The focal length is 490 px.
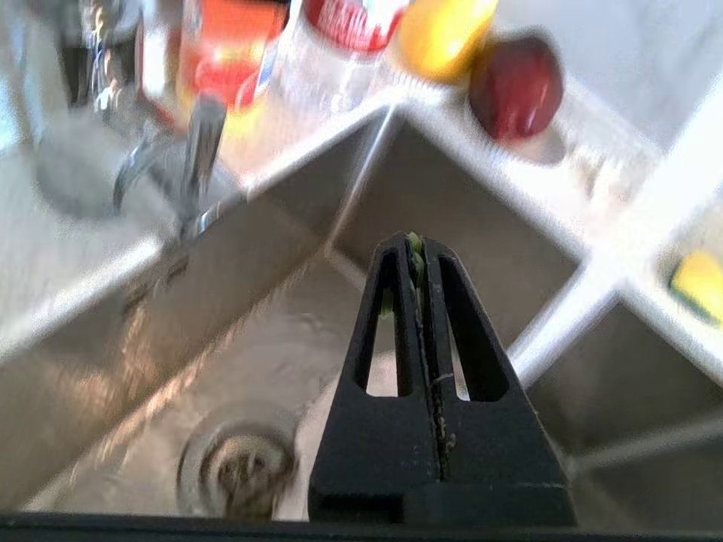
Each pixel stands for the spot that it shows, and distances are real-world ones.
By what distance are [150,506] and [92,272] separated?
0.26 m

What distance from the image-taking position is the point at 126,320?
335 millimetres

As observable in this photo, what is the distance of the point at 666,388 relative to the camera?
0.48 metres

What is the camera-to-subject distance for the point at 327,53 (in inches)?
13.79

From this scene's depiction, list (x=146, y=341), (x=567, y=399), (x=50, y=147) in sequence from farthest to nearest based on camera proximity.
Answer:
(x=567, y=399), (x=146, y=341), (x=50, y=147)

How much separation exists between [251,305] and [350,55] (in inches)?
12.25

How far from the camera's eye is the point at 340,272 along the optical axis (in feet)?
2.14

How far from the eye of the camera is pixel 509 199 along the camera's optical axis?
0.46 m

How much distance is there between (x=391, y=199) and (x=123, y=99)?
1.112ft

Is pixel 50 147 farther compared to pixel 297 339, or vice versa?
pixel 297 339

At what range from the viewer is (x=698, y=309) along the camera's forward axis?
0.46m

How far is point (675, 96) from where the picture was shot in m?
0.46

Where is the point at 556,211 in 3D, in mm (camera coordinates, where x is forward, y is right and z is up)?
(460, 187, 58)

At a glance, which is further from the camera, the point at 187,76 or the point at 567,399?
the point at 567,399

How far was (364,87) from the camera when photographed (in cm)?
39.8

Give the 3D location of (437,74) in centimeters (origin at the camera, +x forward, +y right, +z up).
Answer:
(47.5, 7.5, 19.4)

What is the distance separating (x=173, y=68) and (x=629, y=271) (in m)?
0.43

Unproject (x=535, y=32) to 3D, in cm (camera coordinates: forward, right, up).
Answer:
(44.3, 16.0, 22.0)

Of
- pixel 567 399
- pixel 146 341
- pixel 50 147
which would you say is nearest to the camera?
pixel 50 147

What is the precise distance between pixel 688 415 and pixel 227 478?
459mm

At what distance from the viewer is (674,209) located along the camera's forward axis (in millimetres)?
508

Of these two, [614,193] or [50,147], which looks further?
[614,193]

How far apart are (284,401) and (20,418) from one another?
0.26 meters
